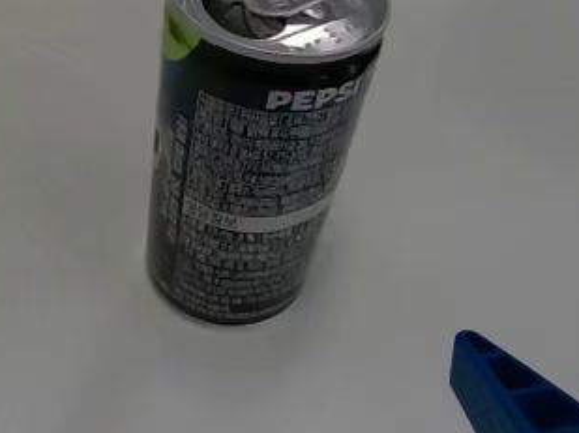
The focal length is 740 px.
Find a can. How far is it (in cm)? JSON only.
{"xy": [267, 132], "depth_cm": 16.6}
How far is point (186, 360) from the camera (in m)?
0.215
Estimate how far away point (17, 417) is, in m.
0.198
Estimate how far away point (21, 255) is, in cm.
23.7
